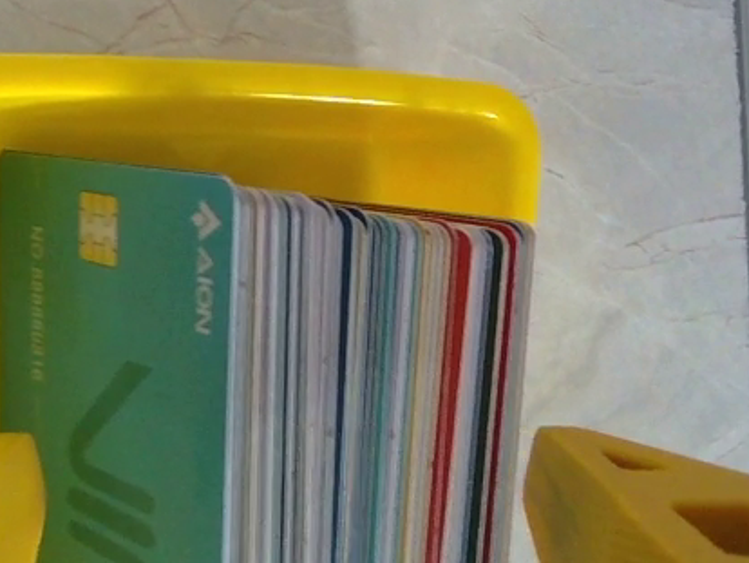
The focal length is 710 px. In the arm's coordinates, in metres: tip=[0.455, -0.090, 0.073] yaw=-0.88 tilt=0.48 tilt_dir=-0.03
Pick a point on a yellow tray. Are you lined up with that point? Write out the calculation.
Yellow tray: pixel (208, 111)
Where the gripper would land: (196, 351)
Gap right in the image ≈ 0.003 m
Gap up in the image ≈ 0.048 m
Image right, in the arm's axes = (cos(yaw), sin(yaw)) = (cos(-0.88), sin(-0.88)) = (0.637, -0.771)
Image up, in the arm's axes = (-sin(yaw), cos(yaw)) = (0.771, 0.637)
Move = gap right · image right + gap up · image up = 0.003 · (0.637, -0.771) + 0.048 · (0.771, 0.637) = (0.039, 0.028) m
Target = tip + move = (0.455, -0.090) + (0.039, 0.028) = (0.494, -0.062) m
Length of the move = √(0.039² + 0.028²) = 0.048 m
Lined up (within 0.02 m)? 0.048 ≥ 0.02, so no
